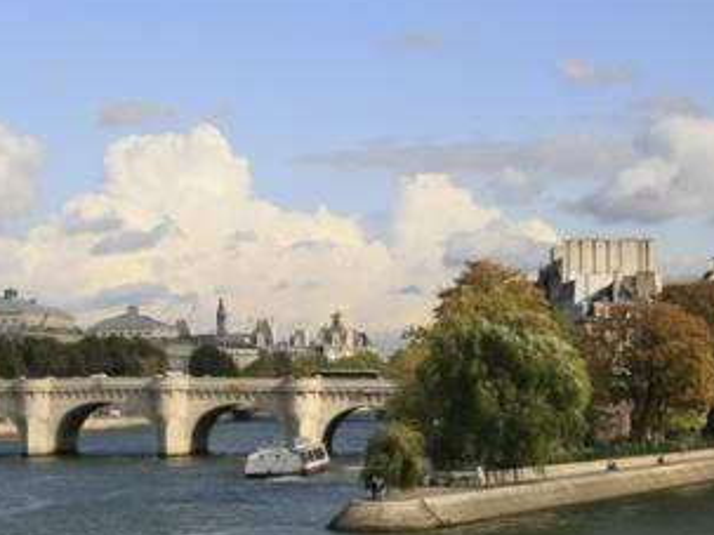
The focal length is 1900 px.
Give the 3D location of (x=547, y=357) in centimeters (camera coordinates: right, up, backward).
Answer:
(751, -353, -7450)

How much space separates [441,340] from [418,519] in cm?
1197

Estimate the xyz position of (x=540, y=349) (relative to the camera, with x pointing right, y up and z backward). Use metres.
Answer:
(7.25, -3.26, -74.71)

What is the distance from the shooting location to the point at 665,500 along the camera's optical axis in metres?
78.2

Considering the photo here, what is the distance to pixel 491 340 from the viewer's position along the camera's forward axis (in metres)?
73.3

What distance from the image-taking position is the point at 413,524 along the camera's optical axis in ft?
208

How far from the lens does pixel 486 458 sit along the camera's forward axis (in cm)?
7321

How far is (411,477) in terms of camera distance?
2671 inches

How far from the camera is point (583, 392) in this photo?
7578 centimetres

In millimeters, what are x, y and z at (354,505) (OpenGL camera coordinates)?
(-79, -8085, -64242)

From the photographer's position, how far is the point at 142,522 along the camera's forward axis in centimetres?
6902

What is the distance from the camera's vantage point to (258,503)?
77.1 meters

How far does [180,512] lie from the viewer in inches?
2876
